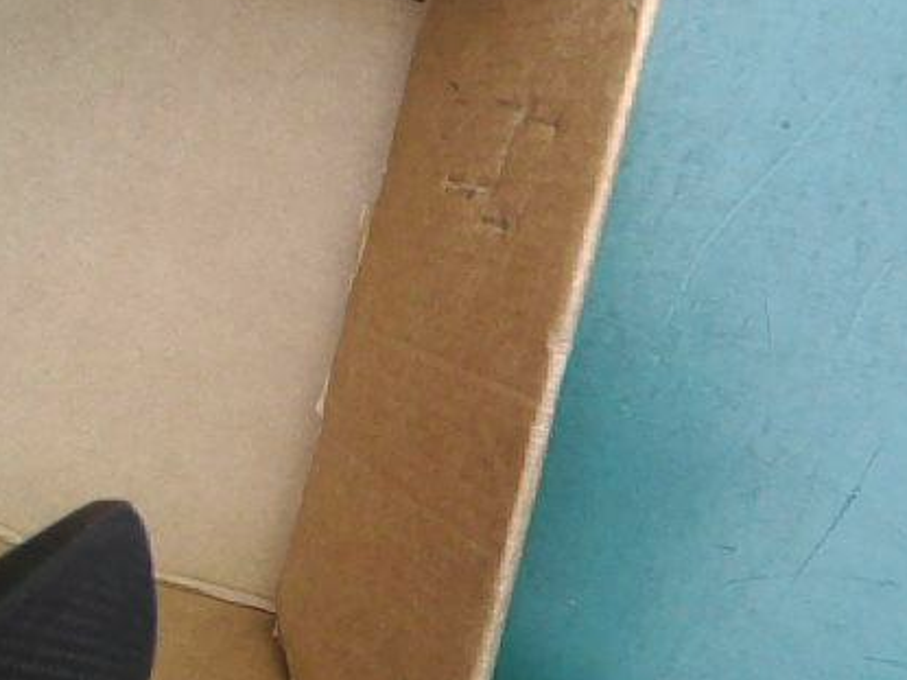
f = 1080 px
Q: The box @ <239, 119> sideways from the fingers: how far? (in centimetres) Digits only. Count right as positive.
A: -8.9
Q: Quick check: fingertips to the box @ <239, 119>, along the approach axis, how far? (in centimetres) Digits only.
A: 20.3
